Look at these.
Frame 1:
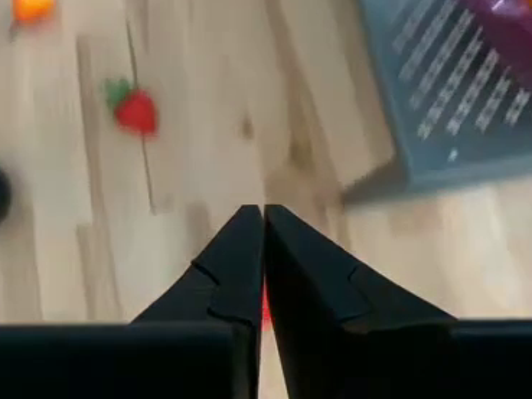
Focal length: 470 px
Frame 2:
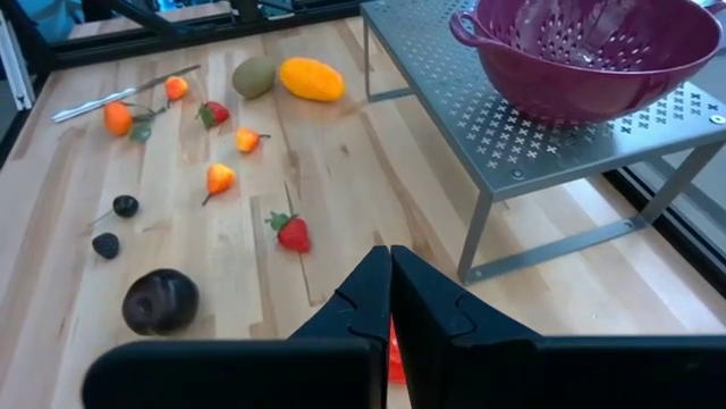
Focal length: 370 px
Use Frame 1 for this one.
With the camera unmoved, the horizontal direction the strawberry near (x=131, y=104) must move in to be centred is right.
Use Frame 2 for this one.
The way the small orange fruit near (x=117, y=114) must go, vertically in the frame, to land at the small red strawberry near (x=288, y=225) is down.
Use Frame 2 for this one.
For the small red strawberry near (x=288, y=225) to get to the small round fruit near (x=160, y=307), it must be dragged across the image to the left.
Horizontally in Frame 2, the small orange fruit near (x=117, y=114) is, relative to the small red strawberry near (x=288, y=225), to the left.
